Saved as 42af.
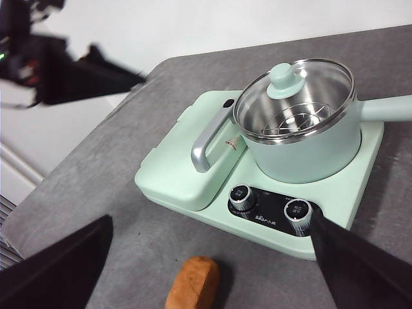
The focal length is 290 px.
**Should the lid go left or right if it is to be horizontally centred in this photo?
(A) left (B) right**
(A)

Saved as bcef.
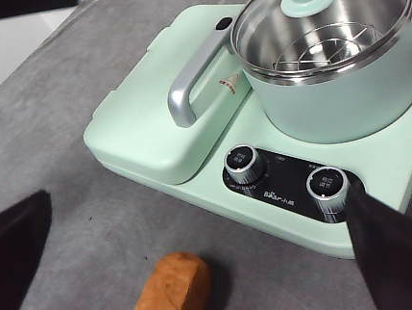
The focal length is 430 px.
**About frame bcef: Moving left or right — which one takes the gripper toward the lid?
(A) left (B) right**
(B)

